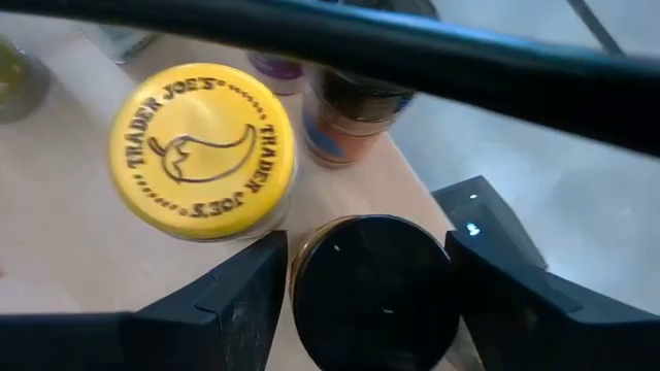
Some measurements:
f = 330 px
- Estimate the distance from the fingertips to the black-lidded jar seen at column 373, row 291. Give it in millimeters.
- Around 26 mm
